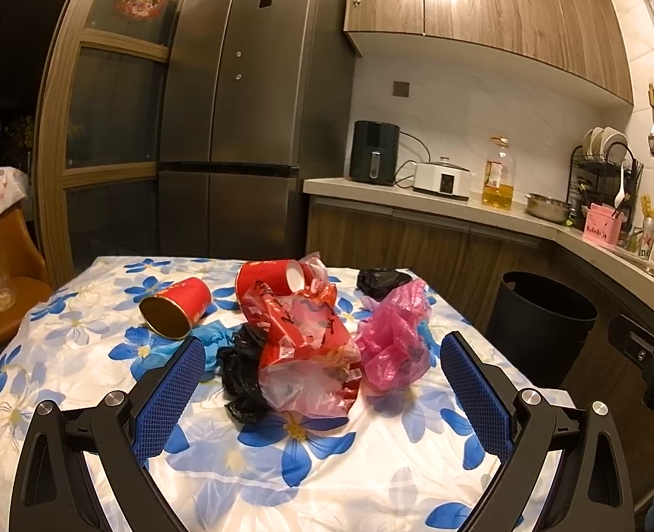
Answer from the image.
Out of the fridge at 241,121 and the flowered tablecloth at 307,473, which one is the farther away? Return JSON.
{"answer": "fridge"}

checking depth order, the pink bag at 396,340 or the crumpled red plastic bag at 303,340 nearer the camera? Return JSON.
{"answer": "crumpled red plastic bag"}

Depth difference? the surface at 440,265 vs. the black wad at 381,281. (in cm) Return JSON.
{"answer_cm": 50.0}

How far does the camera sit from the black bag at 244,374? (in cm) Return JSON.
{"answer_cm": 24.1}

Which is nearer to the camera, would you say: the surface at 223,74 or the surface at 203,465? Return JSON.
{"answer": "surface at 203,465"}

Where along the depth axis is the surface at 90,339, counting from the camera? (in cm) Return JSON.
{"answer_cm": 26.4}

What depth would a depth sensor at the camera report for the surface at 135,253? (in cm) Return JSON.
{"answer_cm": 120.5}

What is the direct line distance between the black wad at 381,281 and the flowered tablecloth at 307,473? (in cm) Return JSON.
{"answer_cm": 36.5}

